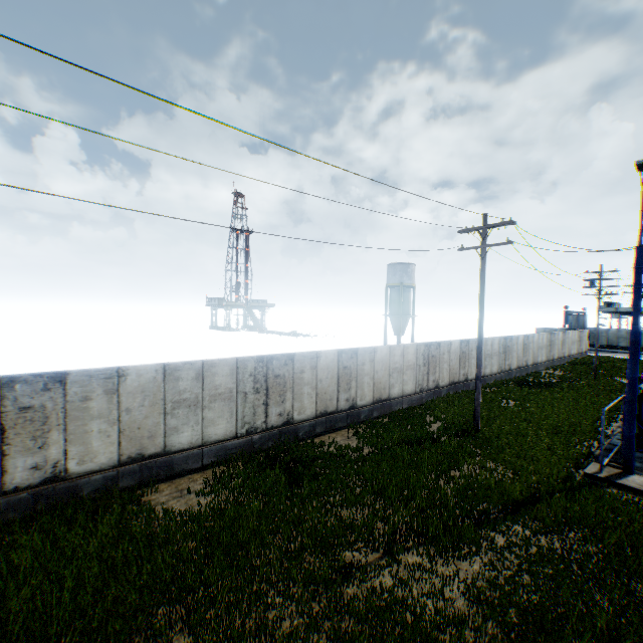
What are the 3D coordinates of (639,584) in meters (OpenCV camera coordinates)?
(6.39, 5.28, 6.46)

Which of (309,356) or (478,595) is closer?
(478,595)

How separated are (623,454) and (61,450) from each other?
1760 centimetres

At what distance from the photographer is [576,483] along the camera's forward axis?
1021 centimetres

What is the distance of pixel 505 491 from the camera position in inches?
385

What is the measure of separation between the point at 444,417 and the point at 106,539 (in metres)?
14.6

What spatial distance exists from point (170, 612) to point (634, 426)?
14.4 meters

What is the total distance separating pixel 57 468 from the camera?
8562mm

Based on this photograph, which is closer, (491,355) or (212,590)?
(212,590)

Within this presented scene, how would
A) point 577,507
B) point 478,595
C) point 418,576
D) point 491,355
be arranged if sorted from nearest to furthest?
point 478,595, point 418,576, point 577,507, point 491,355

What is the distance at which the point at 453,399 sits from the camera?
64.4ft

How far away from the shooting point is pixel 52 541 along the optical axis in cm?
700

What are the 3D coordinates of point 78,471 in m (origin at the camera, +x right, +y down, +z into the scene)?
(-6.68, 4.14, 8.85)

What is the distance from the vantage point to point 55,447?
8523 millimetres

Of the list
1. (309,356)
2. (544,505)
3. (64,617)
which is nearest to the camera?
(64,617)

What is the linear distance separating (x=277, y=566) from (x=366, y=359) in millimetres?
10243

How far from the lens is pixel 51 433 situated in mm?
8461

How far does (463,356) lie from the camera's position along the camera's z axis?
22016mm

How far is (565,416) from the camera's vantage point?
16.0 meters

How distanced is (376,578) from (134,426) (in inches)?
303

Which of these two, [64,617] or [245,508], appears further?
[245,508]

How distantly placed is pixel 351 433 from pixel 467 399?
8902mm

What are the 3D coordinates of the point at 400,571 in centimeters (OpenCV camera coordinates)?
(163, 516, 664)
